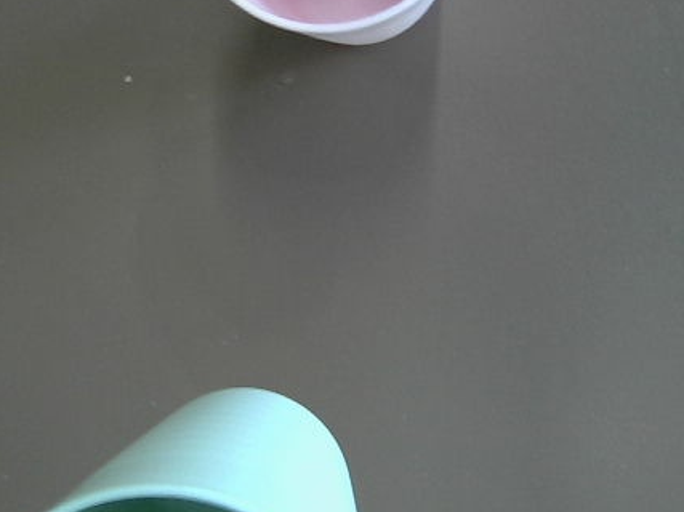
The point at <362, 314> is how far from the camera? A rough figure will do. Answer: 10 inches
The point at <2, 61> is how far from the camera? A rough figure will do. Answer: 11 inches
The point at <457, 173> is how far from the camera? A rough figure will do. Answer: 10 inches
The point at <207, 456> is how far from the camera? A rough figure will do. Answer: 6 inches
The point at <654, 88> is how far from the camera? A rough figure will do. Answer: 10 inches
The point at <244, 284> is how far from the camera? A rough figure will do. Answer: 11 inches
